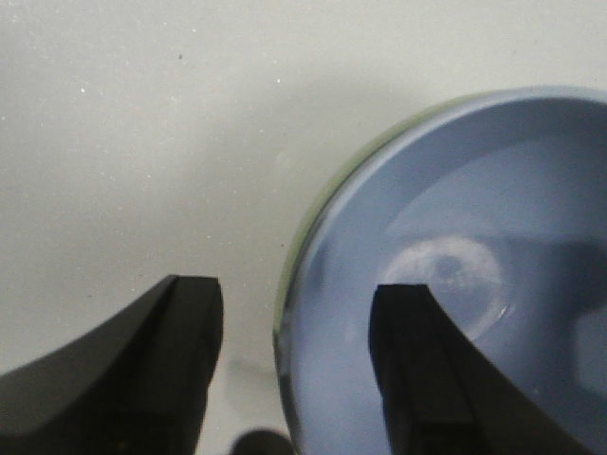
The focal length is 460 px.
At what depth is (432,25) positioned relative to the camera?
0.181 metres

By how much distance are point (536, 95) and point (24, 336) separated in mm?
216

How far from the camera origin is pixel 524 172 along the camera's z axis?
0.160 metres

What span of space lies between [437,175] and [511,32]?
0.073 meters

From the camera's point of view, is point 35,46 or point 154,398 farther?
point 35,46

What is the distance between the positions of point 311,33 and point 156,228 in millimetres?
96

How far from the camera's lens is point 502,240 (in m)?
0.177

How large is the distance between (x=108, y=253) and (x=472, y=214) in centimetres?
13.9

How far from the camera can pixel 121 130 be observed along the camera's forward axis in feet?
0.568

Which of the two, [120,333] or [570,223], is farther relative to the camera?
[570,223]

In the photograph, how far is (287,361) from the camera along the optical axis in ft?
0.418

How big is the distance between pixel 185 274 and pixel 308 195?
0.189 ft

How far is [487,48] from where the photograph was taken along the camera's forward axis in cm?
18.6

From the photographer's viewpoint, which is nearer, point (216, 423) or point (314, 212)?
point (314, 212)

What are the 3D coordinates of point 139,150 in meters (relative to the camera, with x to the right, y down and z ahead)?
(-0.062, -0.021, 0.175)

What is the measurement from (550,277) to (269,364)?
0.116m

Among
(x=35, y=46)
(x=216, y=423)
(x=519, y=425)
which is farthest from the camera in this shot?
(x=216, y=423)

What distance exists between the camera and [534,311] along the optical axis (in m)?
0.180

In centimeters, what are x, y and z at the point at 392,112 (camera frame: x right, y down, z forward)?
(3.5, -3.8, 18.6)

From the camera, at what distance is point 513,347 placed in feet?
0.598

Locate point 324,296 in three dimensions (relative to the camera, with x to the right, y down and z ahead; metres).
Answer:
(0.007, 0.029, 0.153)

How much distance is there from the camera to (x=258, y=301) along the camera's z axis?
0.193 m

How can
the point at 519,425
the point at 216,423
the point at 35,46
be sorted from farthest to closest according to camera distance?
1. the point at 216,423
2. the point at 35,46
3. the point at 519,425
